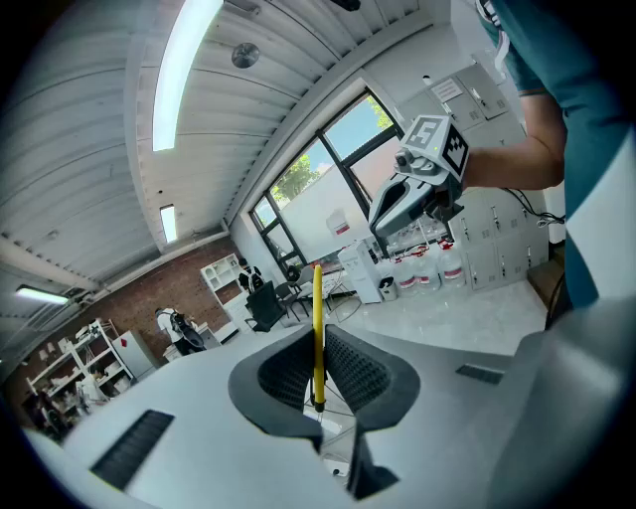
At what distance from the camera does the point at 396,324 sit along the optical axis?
1.594m

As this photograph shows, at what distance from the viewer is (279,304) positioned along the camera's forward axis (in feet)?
8.258

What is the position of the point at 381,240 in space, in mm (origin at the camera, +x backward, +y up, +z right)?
(-2434, 223, 1013)

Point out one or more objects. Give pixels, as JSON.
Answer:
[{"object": "thin yellow stick", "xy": [316, 323]}]

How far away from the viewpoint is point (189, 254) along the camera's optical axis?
3592mm

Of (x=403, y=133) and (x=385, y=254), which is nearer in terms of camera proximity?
(x=403, y=133)

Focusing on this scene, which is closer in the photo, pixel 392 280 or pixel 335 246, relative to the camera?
pixel 392 280

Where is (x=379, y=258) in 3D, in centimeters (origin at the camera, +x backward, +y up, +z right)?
(-251.4, -10.1, 100.8)

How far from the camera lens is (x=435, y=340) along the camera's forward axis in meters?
1.101

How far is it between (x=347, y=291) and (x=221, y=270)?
12.007ft

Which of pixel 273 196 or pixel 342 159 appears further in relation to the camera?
pixel 273 196

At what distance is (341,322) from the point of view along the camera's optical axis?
2201 mm

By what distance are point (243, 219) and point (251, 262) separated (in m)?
1.438

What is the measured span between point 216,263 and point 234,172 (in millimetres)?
2733

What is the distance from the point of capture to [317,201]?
9.417ft

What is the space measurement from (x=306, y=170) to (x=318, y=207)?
0.769m

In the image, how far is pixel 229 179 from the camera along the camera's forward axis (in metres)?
2.666

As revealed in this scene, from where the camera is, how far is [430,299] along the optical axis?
159.7 cm
